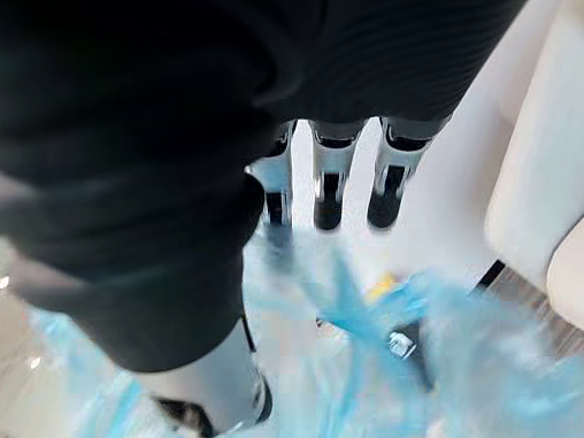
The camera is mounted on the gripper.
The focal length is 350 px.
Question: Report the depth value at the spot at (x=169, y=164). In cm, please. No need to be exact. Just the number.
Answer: 7

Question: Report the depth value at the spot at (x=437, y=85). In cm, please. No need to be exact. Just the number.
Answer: 10

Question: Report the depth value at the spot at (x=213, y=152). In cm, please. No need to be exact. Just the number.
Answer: 7

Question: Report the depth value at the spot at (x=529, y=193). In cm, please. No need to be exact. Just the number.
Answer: 70

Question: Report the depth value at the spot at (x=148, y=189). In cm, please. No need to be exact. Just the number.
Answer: 7

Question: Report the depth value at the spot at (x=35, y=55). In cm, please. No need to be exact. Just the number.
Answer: 5

